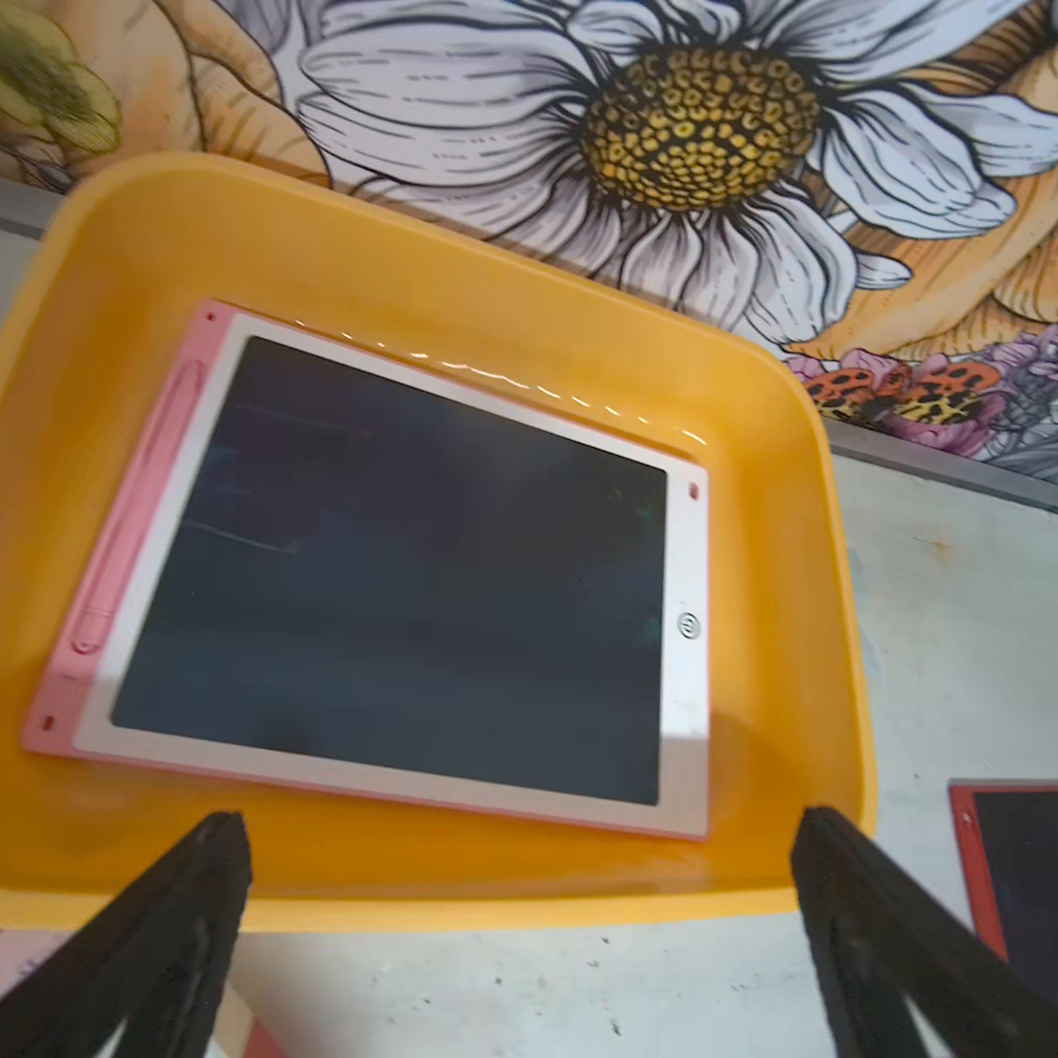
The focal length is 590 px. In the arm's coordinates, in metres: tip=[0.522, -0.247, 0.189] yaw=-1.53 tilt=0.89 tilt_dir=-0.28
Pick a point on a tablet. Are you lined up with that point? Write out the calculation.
Tablet: at (391, 600)
Going straight down, the gripper lands at: (380, 790)
Error right in the picture ~ -0.001 m
Error up in the picture ~ 0.074 m
Picture right, in the arm's axes = (cos(yaw), sin(yaw)) = (cos(-1.53), sin(-1.53)) = (0.041, -0.999)
Picture up, in the arm's axes = (-sin(yaw), cos(yaw)) = (0.999, 0.041)
Move = error right * picture right + error up * picture up = -0.001 * (0.041, -0.999) + 0.074 * (0.999, 0.041) = (0.074, 0.004) m
Goal = tip + move = (0.522, -0.247) + (0.074, 0.004) = (0.596, -0.243) m
Length of the move = sqrt(0.074**2 + 0.004**2) = 0.074 m
Lined up (within 0.02 m)? 0.074 >= 0.02, so no
